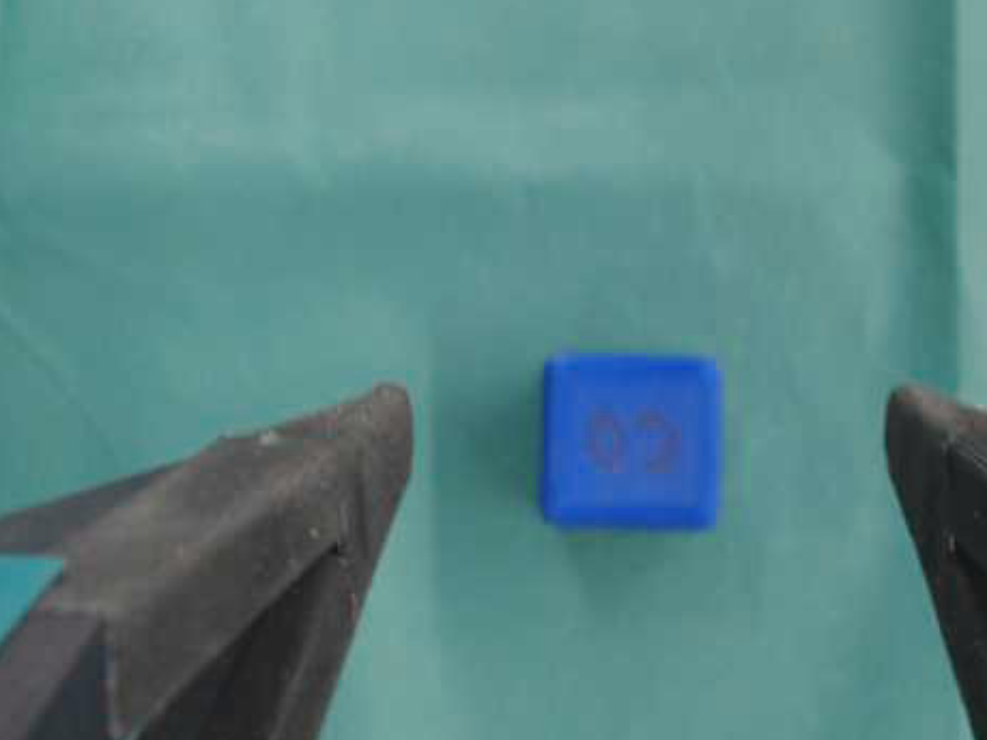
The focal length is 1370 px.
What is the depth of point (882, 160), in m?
0.348
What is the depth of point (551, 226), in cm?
34.6
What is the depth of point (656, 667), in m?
0.340
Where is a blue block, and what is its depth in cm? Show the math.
Location: (633, 442)
Edge pixels: (543, 440), (722, 443)
Size in pixels = sqrt((722 - 543)**2 + (443 - 440)**2) = 179 px
Actual size ~ 3.9 cm
Depth = focal length * actual size / size in pixels = 1370 * 3.9 / 179 = 29.8 cm
